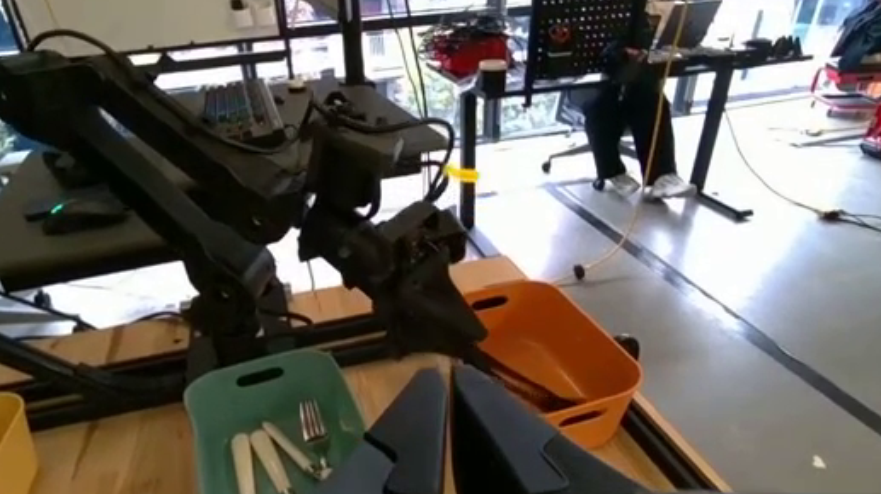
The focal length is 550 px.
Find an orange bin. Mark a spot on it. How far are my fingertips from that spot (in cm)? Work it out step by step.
Where the fingertips would meet: at (446, 388), depth: about 10.9 cm
Orange bin: at (546, 339), depth: about 64.4 cm
Ahead = object depth - fingertip depth = 64.4 - 10.9 = 53.5 cm
Right of the fingertips: about 16.8 cm
Down from the fingertips: about 3.4 cm
Total distance = sqrt(ahead^2 + right^2 + down^2) = sqrt(53.5^2 + 16.8^2 + 3.4^2) = 56.2 cm
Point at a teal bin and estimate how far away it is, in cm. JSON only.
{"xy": [247, 394], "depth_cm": 55.6}
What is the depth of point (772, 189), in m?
3.028
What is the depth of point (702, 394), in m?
1.773
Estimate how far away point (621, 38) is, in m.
2.099
